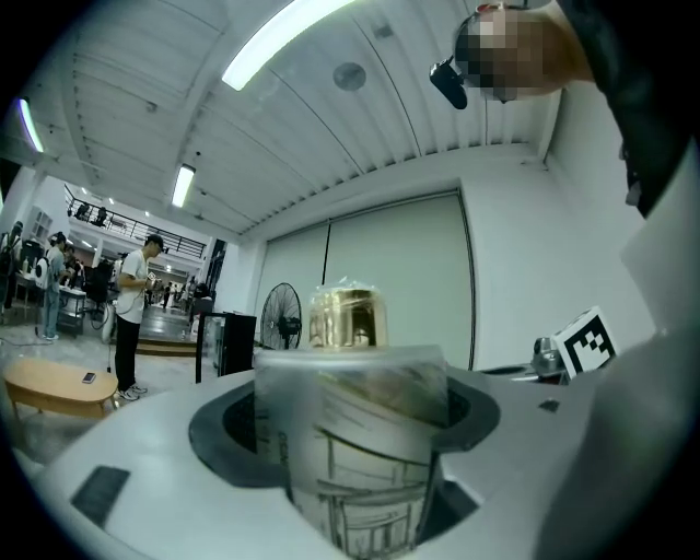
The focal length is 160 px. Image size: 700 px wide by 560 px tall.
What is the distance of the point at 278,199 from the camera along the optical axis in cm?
245.6

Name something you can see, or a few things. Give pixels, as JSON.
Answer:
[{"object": "container", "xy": [353, 436]}]

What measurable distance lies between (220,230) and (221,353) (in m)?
3.250

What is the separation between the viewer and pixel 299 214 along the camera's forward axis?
247.6 cm

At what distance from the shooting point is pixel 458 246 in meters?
1.417

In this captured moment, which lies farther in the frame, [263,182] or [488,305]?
[263,182]

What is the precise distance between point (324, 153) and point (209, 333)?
2.353 m

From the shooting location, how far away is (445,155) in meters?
1.366

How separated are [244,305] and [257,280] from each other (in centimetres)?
59.0

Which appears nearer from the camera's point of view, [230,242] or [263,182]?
[263,182]

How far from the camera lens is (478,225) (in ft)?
3.834

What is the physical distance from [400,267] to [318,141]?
1.633 metres

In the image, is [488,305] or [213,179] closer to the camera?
[488,305]

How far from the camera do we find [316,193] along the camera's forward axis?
7.580 feet

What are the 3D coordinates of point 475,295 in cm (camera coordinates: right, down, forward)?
(108.9, 13.0, 122.5)

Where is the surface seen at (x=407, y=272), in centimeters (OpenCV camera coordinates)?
(60.4, -8.2, 166.0)

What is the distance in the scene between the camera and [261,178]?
197.6cm

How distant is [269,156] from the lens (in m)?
1.617
